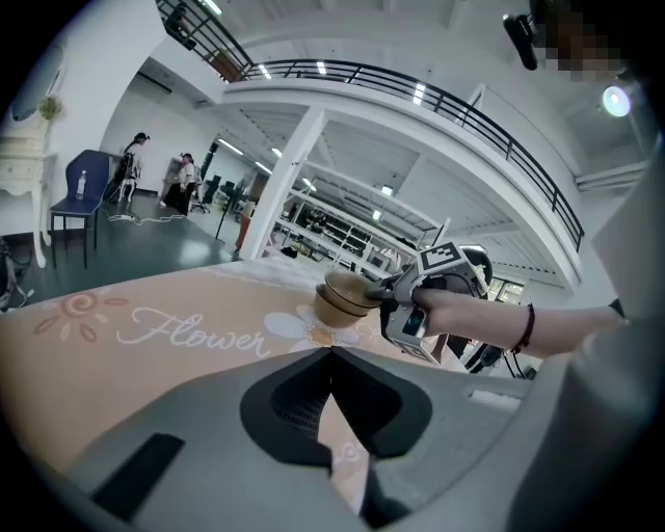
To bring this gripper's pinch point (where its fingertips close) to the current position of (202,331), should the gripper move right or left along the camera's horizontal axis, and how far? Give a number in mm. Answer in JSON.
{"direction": "left", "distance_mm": 157}

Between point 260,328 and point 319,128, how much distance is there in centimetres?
252.2

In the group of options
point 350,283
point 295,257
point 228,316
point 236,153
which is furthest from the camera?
point 236,153

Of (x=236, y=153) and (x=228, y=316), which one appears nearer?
(x=228, y=316)

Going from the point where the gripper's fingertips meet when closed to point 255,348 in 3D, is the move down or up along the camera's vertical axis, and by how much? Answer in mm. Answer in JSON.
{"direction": "down", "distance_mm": 45}

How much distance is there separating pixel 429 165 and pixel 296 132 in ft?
6.75

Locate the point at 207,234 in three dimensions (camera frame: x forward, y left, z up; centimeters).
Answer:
(238.5, 223.3, 60.2)

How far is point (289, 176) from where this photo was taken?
1.83 m

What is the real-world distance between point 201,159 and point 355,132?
432.2 centimetres

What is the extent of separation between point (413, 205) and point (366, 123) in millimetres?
2740

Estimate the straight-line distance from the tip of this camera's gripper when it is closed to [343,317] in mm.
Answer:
157

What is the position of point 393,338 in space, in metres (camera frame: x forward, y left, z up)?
(0.179, -0.078, -0.088)

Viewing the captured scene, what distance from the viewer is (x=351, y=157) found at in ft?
9.96

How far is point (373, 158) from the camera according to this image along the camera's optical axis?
268.6 centimetres

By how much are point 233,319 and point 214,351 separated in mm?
61

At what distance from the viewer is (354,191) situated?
84.18 inches

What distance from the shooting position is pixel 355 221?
5.830 feet

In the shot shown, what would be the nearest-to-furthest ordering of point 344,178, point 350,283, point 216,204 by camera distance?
point 350,283, point 344,178, point 216,204

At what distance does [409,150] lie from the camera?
1922 millimetres

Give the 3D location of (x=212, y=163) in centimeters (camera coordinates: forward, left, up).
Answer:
(412.1, 413.5, 363.9)

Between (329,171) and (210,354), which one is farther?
(329,171)

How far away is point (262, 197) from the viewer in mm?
1861

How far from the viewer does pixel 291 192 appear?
190.5cm

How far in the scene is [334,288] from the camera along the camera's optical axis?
27.4 centimetres

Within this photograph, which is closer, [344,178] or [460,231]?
[344,178]

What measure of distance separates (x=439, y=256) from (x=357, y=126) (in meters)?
2.40

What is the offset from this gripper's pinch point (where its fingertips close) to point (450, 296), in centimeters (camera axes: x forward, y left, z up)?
(4.9, -13.4, 1.9)
